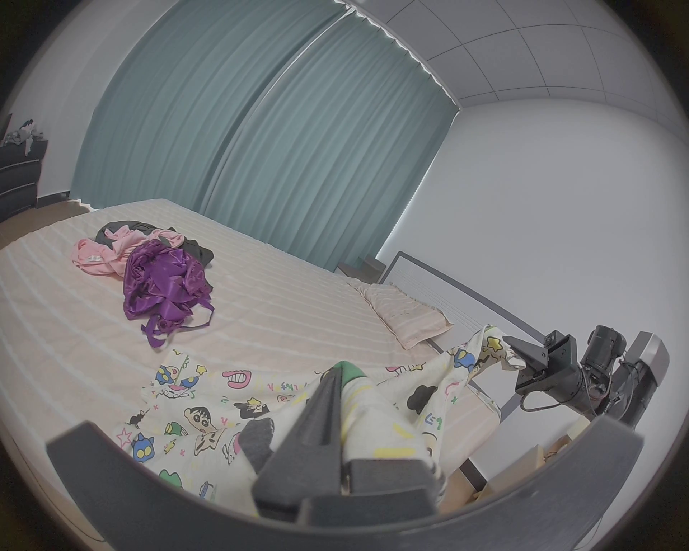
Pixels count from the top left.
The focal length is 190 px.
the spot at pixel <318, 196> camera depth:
155.2 cm
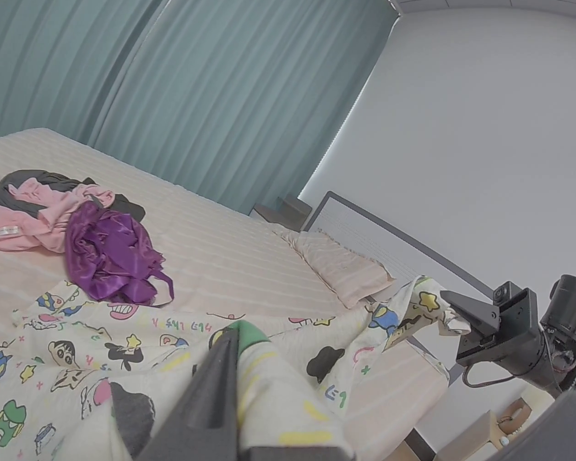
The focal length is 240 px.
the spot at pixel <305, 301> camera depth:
90.1 cm
